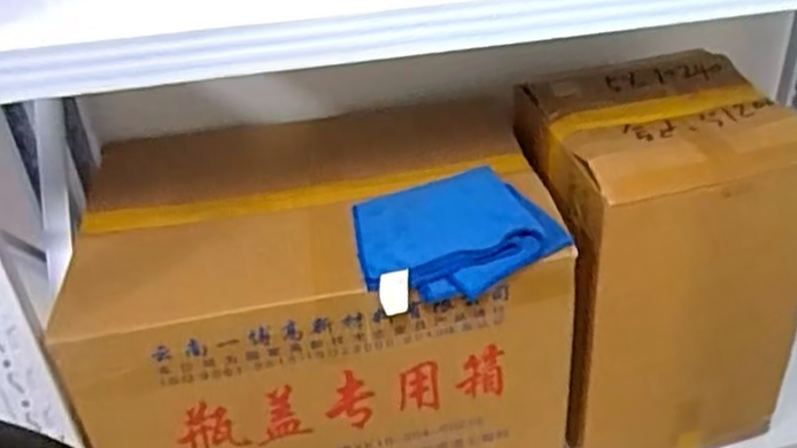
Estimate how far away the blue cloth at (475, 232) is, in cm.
88.2
